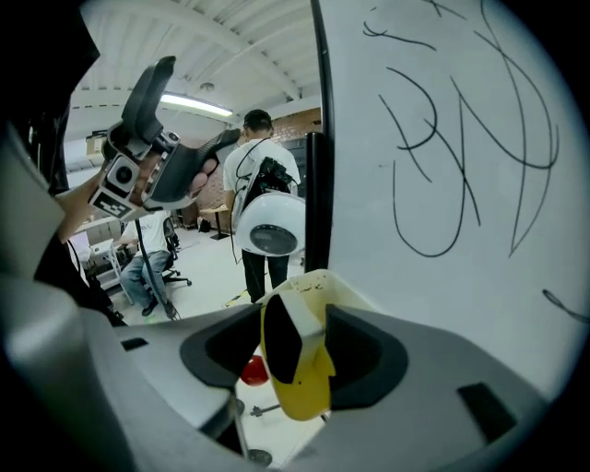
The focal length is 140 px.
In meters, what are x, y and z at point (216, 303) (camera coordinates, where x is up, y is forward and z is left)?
(-0.781, 1.356, 0.876)

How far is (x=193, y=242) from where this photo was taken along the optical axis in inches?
103.12

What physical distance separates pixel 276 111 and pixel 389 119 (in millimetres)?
3051

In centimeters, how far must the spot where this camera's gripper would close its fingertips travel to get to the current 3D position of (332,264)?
9.9

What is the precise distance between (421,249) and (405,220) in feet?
0.08

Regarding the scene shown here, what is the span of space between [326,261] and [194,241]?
3.33 meters

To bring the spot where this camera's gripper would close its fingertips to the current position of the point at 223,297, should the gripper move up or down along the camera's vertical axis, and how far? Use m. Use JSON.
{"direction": "down", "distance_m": 0.682}

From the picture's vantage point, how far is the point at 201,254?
2232 mm

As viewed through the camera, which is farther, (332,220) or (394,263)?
(332,220)

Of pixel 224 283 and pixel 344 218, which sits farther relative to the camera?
pixel 224 283

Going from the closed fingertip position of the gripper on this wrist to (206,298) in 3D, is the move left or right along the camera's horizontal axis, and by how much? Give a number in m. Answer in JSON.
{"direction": "left", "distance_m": 1.038}

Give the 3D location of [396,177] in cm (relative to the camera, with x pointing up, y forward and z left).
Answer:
(4.3, 8.6, -7.8)

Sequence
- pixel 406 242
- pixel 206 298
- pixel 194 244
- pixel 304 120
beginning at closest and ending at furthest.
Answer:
pixel 406 242 → pixel 206 298 → pixel 304 120 → pixel 194 244

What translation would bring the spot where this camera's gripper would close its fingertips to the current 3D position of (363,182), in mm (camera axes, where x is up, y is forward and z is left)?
(100, 8, -71)

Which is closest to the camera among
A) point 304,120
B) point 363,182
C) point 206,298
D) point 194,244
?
point 363,182

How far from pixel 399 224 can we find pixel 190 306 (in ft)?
6.30

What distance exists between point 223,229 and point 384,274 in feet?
11.52

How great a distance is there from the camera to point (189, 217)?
3.23m

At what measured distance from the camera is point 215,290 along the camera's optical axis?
1530 mm

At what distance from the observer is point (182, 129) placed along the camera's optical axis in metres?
2.05

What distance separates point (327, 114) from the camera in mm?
131

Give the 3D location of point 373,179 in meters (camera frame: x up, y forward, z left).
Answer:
(0.047, 0.104, -0.068)

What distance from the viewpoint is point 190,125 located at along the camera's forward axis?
6.920ft

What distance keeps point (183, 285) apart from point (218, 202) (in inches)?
101.92

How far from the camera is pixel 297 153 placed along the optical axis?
4.918 ft

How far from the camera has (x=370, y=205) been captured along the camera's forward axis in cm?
11.5
